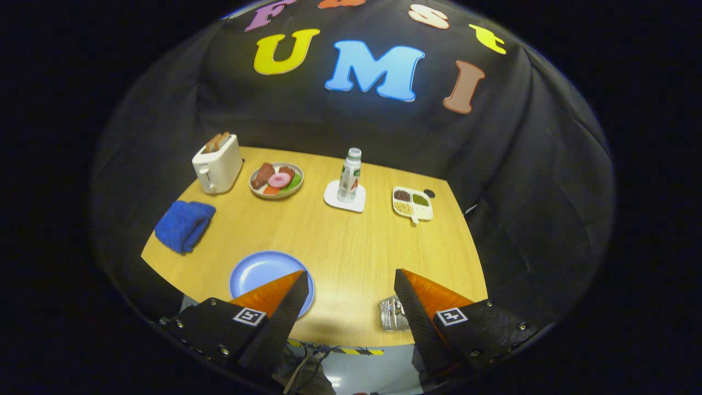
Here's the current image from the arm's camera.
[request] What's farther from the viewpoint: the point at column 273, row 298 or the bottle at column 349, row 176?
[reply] bottle at column 349, row 176
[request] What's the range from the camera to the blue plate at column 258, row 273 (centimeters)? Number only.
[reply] 34.5
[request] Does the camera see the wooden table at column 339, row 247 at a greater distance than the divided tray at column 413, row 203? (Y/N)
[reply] N
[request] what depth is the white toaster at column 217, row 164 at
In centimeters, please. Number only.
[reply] 43.3
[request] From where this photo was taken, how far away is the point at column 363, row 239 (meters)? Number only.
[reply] 0.499
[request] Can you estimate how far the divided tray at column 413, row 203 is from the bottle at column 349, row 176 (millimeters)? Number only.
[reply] 271
